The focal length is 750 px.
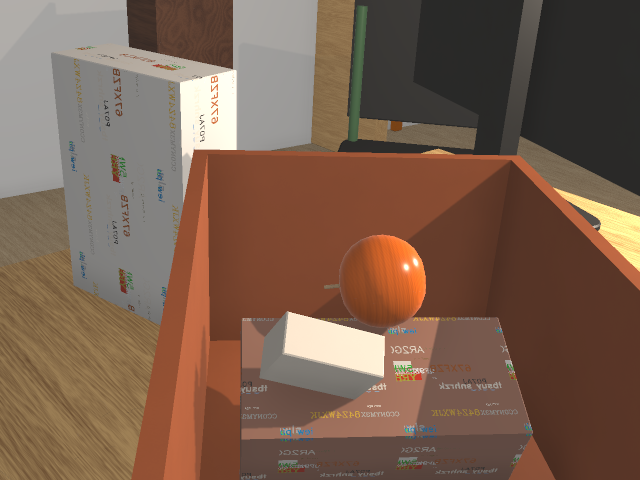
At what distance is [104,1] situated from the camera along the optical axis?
2.716 m

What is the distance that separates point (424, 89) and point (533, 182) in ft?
4.912

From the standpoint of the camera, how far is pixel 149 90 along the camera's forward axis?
0.573 m

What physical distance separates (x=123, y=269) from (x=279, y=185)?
0.583ft

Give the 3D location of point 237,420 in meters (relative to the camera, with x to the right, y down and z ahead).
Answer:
(-0.060, 0.131, 0.545)

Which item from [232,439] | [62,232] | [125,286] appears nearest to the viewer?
[232,439]

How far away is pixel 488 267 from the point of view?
0.634 m

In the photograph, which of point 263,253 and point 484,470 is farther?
point 263,253

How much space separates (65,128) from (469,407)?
415 mm

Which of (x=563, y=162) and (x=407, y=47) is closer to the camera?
(x=407, y=47)

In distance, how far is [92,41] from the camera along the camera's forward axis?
2.743 meters

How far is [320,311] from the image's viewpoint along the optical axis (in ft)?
2.089

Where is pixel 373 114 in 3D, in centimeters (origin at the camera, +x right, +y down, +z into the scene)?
(14.6, -34.2, 204.4)

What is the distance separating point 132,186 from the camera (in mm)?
621

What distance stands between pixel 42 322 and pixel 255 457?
30.0cm

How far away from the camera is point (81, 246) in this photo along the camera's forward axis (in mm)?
690

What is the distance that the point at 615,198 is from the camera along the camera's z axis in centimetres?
308.0
